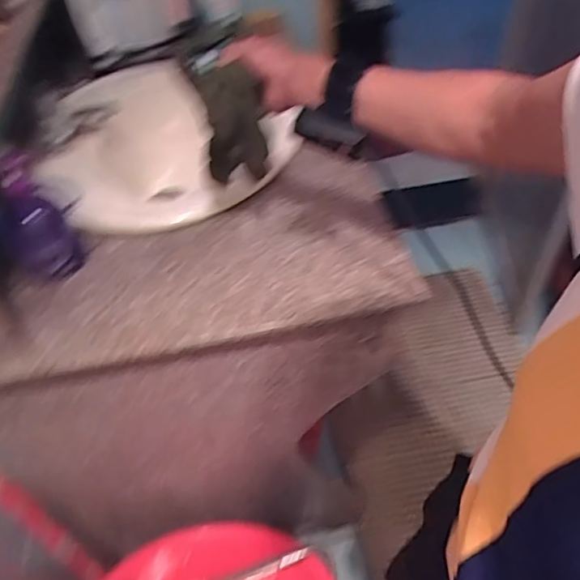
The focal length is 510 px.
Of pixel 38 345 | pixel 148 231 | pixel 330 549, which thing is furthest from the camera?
pixel 330 549

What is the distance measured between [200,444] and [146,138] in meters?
0.549

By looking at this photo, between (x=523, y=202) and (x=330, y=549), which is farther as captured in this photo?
(x=523, y=202)

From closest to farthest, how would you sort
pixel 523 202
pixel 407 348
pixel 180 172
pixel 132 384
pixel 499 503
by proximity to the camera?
pixel 499 503, pixel 132 384, pixel 180 172, pixel 523 202, pixel 407 348

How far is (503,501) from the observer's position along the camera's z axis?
268mm

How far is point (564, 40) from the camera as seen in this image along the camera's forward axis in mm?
1279

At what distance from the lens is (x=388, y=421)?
139.9 centimetres

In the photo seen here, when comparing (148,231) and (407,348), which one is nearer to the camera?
(148,231)

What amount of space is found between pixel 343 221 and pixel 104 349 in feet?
1.188

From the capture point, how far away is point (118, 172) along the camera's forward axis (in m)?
0.944

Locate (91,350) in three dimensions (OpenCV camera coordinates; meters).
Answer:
(-0.229, 0.070, 0.595)

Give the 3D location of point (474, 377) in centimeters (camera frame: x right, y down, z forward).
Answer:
(51.7, 24.4, 144.3)

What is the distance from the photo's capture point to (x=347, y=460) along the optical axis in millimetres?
1303

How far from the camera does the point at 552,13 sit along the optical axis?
1.254m

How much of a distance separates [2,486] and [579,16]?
5.027ft

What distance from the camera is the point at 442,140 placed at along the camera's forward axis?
0.475 metres

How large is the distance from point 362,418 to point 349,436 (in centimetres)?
6.0

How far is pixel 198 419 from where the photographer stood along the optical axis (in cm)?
75.9

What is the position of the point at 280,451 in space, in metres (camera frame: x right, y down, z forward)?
(-0.016, 0.278, 0.884)

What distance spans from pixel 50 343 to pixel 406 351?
106.7 cm

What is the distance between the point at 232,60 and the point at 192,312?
294 mm

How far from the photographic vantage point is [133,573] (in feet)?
2.649

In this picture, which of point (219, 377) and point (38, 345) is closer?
point (38, 345)
